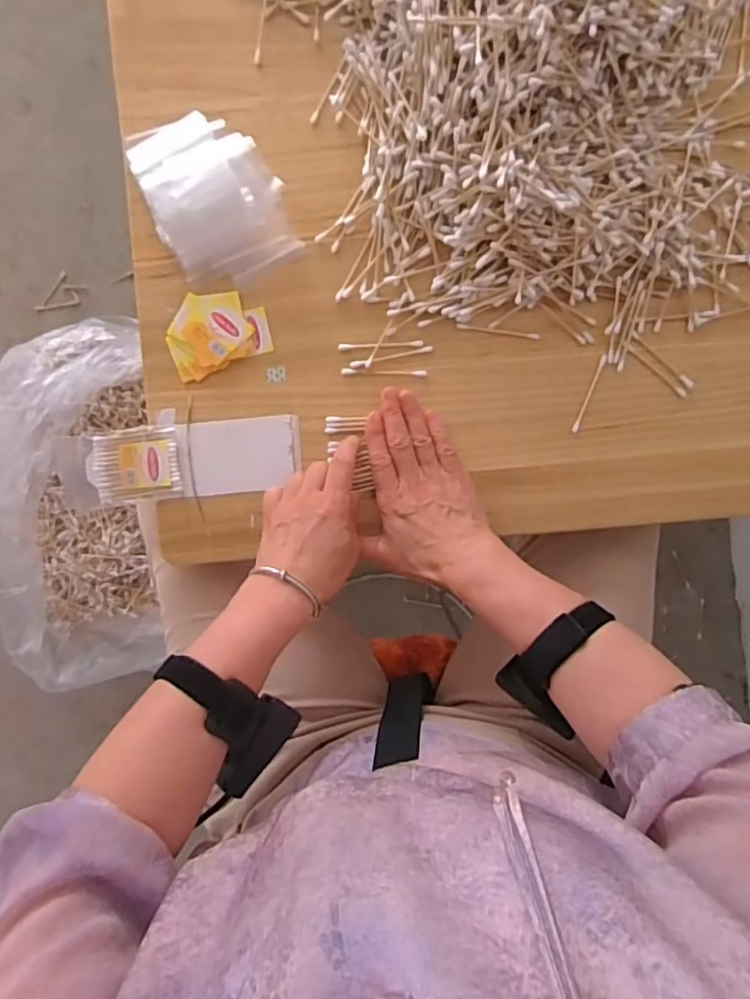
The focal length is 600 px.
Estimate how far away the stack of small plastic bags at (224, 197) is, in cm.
48.2
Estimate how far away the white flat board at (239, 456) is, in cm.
50.3
